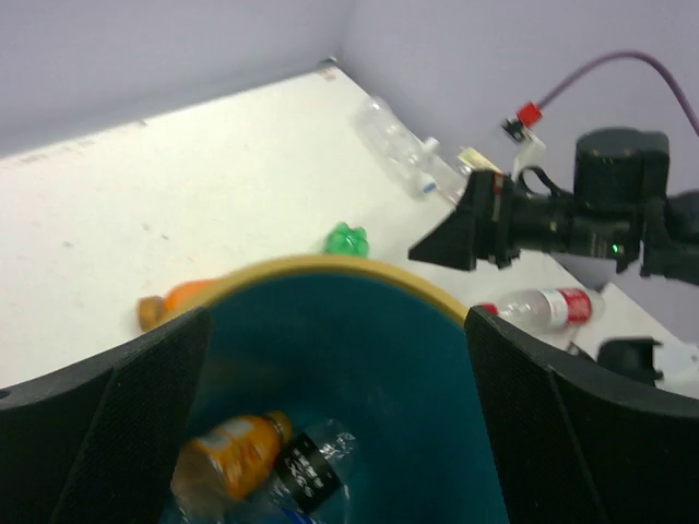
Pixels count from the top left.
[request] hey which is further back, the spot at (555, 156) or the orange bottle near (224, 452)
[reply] spot at (555, 156)
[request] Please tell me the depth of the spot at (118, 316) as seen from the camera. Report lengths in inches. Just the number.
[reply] 18.8
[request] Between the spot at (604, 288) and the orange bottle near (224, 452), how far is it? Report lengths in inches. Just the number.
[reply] 27.5
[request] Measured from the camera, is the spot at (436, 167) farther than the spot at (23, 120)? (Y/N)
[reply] Y
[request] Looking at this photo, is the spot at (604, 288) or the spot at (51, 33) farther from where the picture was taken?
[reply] spot at (604, 288)
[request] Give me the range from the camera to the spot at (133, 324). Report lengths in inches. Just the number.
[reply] 18.8
